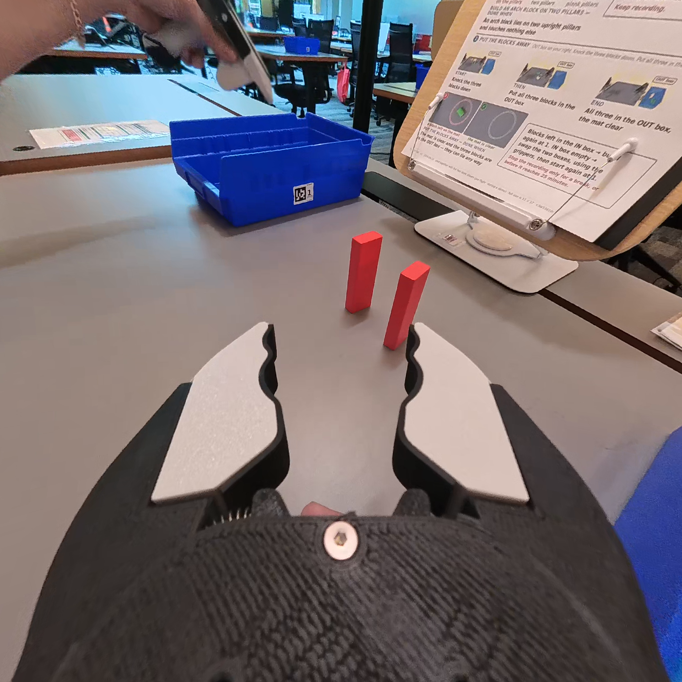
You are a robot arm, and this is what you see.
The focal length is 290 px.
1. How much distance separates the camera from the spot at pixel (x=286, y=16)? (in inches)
185.1 inches
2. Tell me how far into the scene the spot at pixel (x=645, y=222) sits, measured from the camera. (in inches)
9.9 inches
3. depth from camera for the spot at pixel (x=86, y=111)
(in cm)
81.4 centimeters
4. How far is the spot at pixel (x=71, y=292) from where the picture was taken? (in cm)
33.1 centimeters
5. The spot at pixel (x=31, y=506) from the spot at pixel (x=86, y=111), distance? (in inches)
43.9 inches
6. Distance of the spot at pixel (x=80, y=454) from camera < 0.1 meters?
No
